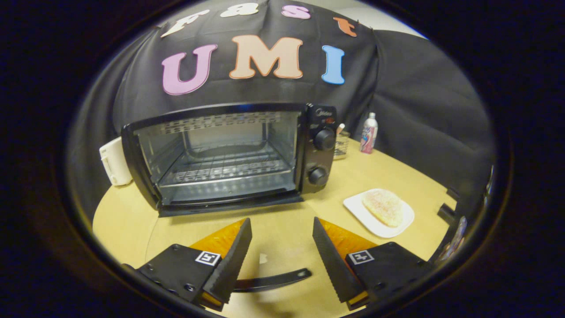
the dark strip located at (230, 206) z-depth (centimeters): 21.9
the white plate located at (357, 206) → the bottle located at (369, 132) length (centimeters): 40.9
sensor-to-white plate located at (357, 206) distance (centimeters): 24.2
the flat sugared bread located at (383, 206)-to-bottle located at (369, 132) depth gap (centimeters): 27.1
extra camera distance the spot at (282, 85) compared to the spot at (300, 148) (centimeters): 35.3
